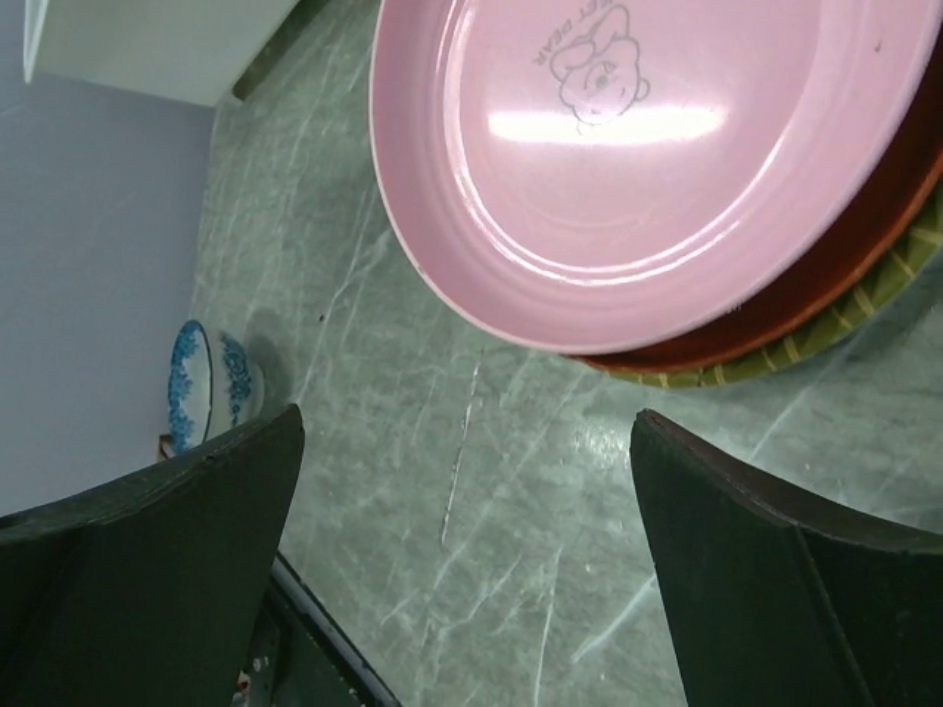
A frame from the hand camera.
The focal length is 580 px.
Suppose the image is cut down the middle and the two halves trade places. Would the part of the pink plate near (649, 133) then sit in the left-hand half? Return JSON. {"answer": "yes"}
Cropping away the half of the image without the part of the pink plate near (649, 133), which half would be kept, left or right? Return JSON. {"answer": "right"}
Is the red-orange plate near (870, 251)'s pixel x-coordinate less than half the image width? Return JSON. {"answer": "no"}
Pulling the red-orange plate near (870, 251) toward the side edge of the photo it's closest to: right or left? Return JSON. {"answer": "right"}
